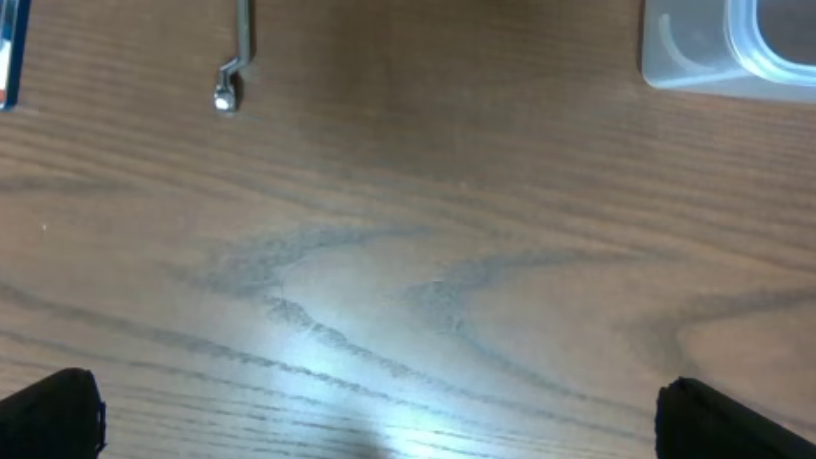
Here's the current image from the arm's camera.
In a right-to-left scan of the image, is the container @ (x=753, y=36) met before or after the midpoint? before
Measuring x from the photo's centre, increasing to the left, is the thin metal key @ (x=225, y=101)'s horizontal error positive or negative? positive
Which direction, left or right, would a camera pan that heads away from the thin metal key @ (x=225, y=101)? right
